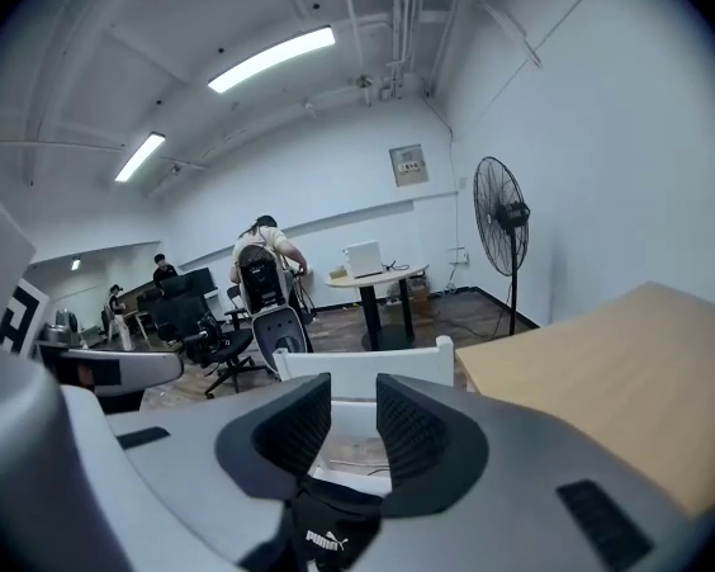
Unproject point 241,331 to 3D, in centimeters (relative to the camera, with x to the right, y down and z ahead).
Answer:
(-120.5, 47.9, 179.4)

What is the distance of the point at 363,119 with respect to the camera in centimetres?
231.7

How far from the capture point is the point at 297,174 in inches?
106.05

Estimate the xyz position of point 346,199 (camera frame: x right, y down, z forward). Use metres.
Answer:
(-0.158, -1.289, 2.724)

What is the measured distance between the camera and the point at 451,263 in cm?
275.6

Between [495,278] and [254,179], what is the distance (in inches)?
155.46

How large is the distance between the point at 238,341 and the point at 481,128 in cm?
325.8

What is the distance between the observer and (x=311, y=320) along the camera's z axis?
3099mm

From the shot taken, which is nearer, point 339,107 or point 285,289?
point 285,289

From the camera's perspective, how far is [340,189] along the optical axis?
8.816 feet

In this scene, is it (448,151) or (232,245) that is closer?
(448,151)

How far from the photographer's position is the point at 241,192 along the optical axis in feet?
9.505

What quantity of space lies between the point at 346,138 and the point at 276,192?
138.3 cm

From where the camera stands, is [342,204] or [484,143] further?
[342,204]

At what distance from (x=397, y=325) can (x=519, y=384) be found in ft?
6.641

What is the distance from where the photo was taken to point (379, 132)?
7.706 feet

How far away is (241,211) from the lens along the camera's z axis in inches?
118.28

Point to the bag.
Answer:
[327,525]
